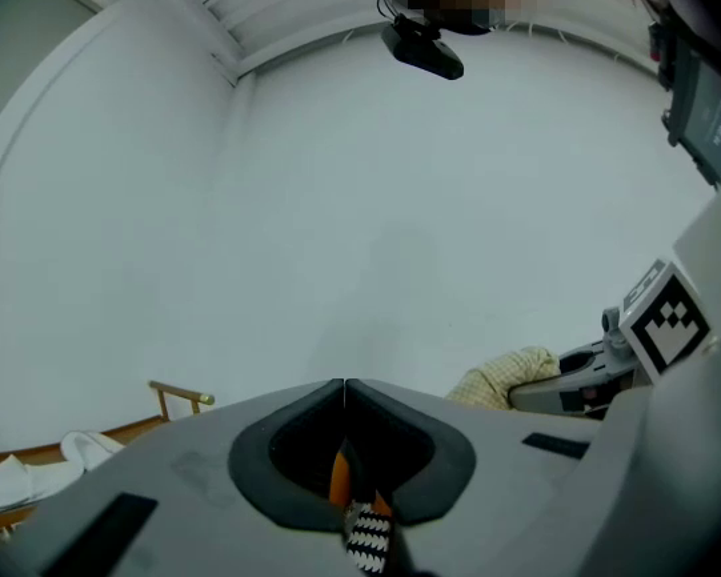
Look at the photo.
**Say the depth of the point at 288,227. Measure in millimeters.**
Roughly 734 millimeters.

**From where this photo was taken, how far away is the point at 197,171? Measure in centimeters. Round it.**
It's about 68 centimeters away.

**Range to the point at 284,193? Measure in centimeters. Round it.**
About 75 centimeters.

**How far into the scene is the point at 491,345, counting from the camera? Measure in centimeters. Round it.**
That's 59 centimeters.

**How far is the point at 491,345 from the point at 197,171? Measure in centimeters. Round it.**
Roughly 139 centimeters.

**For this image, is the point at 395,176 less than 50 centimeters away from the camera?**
Nope.

